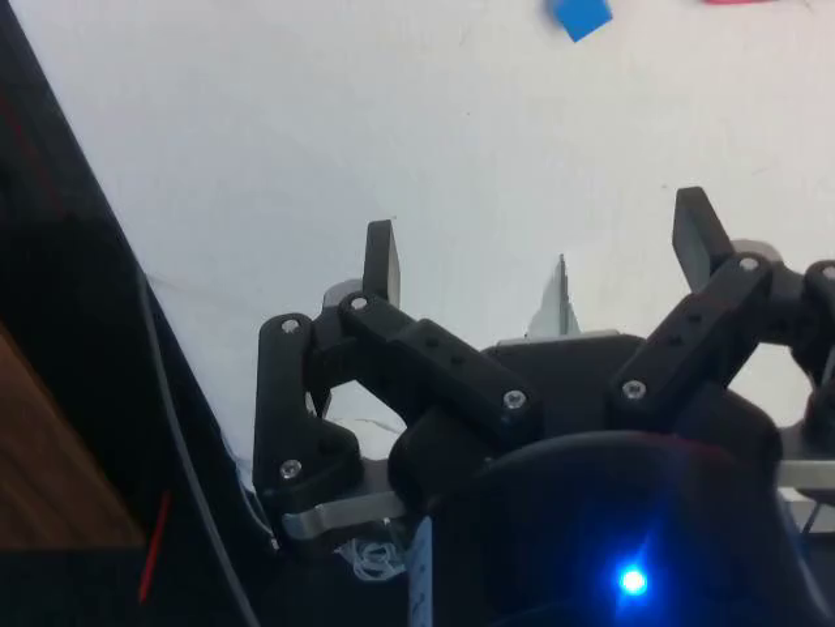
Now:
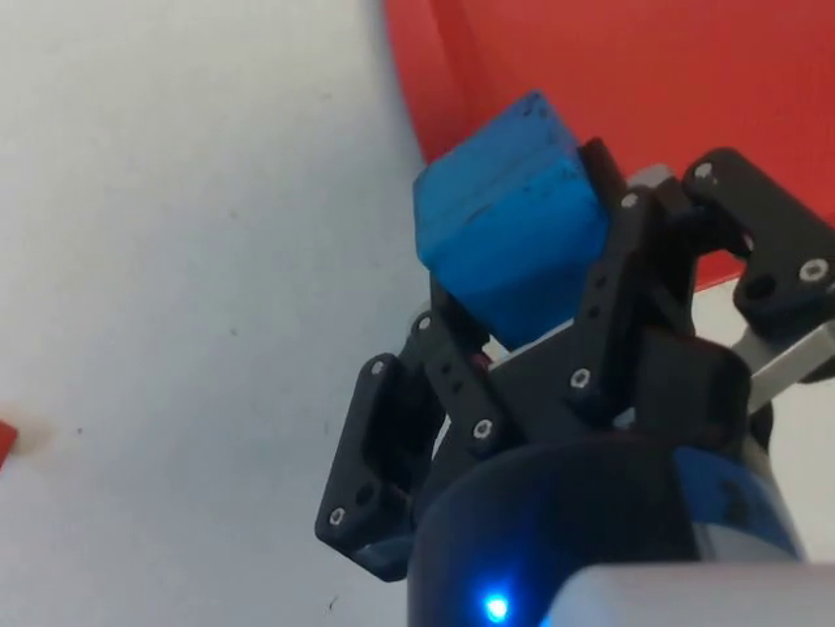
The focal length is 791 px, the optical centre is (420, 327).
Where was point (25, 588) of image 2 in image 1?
[144, 121]
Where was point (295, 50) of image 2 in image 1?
out of view
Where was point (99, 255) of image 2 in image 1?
out of view
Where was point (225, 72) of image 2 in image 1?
out of view
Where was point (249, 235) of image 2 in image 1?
out of view
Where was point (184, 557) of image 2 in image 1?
[292, 134]
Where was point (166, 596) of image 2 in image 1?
[259, 170]
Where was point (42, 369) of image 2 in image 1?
out of view
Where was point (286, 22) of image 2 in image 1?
out of view
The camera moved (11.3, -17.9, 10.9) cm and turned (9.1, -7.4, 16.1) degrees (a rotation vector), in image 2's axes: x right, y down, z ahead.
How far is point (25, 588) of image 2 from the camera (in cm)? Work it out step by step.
In image 1: (144, 121)
Lens distortion: small
With the camera's turn undone = (144, 121) rotated by (-9.1, 7.4, -16.1) degrees = (232, 320)
Shift in y = 320 - 588 = -268 px
Pixels from centre = 320 - 327 = -7 px
Depth = (focal length · move down - pixels from centre · move ahead) / shift = (791 · (-17.9) - (-7) · 10.9) / (-268) = (-14158.9 - (-76.3)) / (-268) = -14082.6 / (-268) = 52.5 cm
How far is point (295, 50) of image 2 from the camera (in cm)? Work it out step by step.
In image 1: out of view, so can't triangulate
Depth ≈ 33.3 cm
